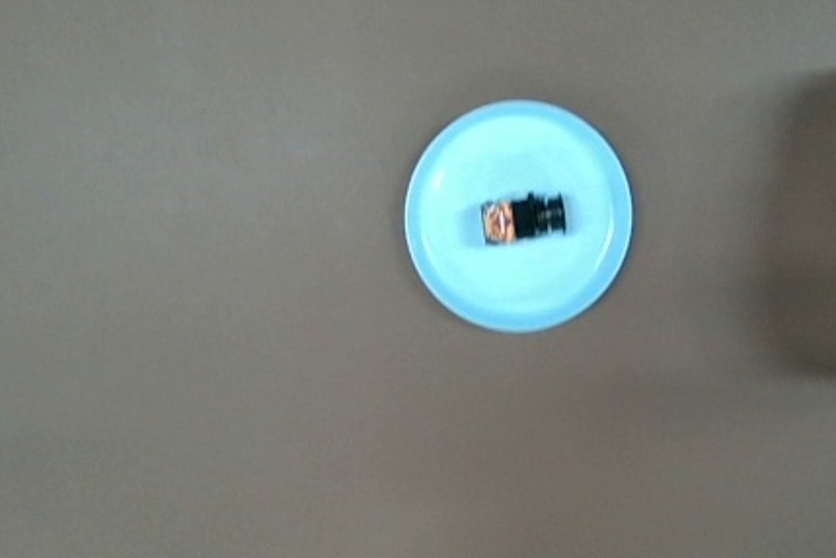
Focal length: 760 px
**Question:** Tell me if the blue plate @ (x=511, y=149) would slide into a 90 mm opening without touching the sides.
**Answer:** No.

